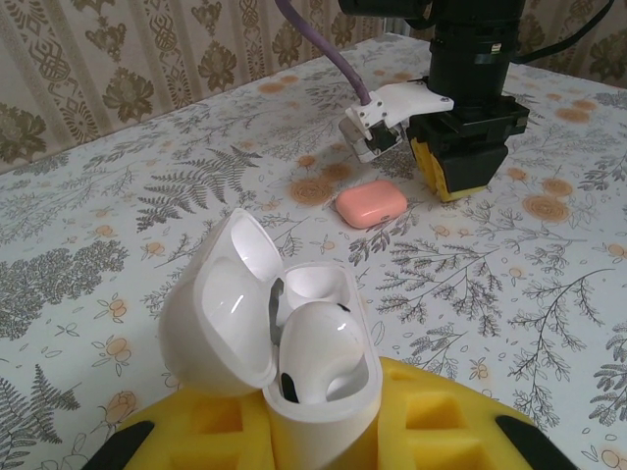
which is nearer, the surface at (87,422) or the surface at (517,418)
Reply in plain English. Between the surface at (87,422) and the surface at (517,418), the one more in the foreground is the surface at (517,418).
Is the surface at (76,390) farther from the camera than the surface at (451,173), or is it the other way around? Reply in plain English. Of the pair the surface at (76,390) and the surface at (451,173), the one farther out is the surface at (451,173).
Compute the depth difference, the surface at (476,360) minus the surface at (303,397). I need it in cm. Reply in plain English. The front-to-back separation from the surface at (303,397) back to the surface at (476,360) is 17.9 centimeters.
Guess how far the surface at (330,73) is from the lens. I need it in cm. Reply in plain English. The camera sees the surface at (330,73) at a depth of 60.9 centimeters.
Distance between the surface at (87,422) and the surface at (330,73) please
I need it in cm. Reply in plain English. The real-world distance between the surface at (87,422) and the surface at (330,73) is approximately 55.7 centimeters.
